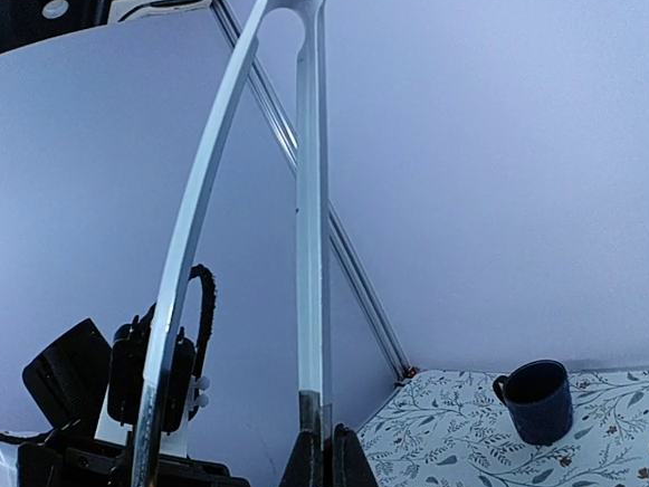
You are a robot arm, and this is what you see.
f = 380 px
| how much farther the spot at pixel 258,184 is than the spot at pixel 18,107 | 9.9 in |
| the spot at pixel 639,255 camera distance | 14.9 in |
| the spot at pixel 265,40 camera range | 27.9 in |
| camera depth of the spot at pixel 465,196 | 21.8 in |
